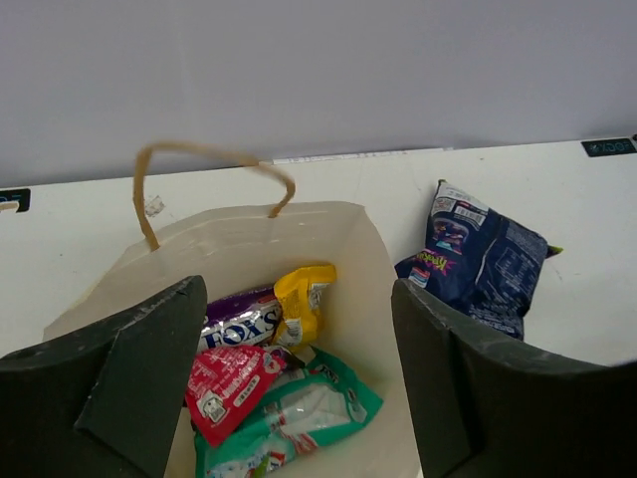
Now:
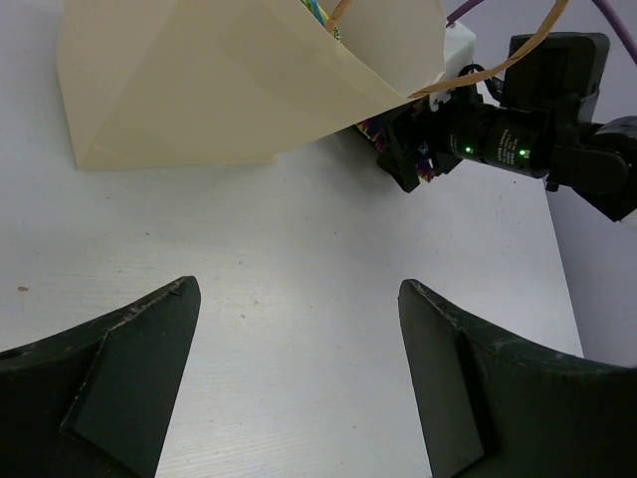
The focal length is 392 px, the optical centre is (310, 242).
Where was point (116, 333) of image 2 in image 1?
on the gripper
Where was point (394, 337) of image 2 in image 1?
out of view
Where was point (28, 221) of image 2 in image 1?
out of view
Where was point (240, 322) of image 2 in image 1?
out of view
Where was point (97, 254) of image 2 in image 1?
out of view
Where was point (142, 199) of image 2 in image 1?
out of view
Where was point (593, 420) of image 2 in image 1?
on the gripper
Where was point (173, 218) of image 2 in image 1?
out of view
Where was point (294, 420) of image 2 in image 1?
out of view
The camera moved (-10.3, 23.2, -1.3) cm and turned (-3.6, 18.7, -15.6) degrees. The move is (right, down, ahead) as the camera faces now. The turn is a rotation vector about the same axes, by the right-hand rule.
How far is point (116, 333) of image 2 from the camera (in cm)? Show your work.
Match in image 1: it moves with the camera, so can't triangulate
Depth ≈ 9.0 cm
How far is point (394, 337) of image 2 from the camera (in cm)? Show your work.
Match in image 1: out of view, so can't triangulate
Depth ≈ 49.2 cm
